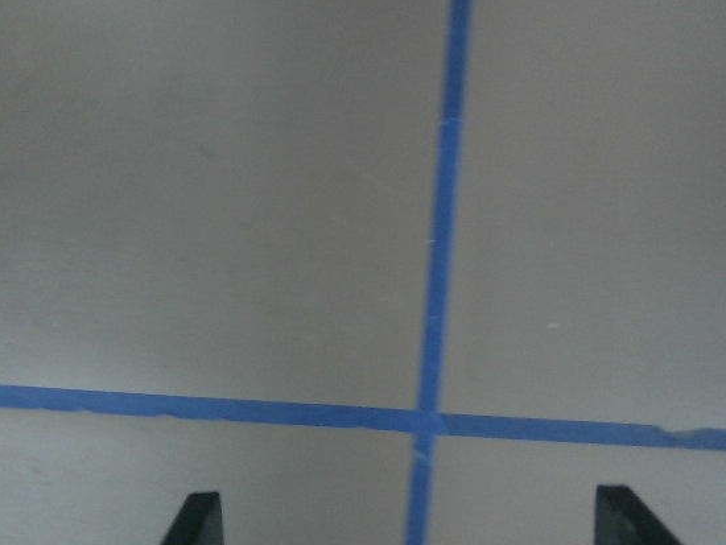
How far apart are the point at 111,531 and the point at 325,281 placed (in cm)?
14.5

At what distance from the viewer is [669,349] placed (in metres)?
0.28

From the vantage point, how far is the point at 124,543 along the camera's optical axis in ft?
0.88

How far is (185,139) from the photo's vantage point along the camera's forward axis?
0.28 meters

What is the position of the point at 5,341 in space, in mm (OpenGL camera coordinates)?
(-158, -30, -270)

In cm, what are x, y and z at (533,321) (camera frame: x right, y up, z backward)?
(7.7, -2.2, -27.7)

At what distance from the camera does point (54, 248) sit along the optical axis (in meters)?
0.27

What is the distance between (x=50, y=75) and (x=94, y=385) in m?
0.14

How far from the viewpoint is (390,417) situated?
274mm

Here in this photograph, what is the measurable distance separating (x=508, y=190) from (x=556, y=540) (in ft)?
0.52

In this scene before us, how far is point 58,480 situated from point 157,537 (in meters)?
0.05

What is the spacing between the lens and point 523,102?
11.02 inches

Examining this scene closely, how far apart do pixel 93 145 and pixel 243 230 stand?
3.02 inches

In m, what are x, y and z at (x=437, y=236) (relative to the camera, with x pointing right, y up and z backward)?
(0.034, 0.016, -0.277)

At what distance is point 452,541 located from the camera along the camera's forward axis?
0.27 metres

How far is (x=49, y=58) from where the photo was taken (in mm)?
274

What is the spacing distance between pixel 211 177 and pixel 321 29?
0.272ft

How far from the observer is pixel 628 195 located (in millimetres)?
280
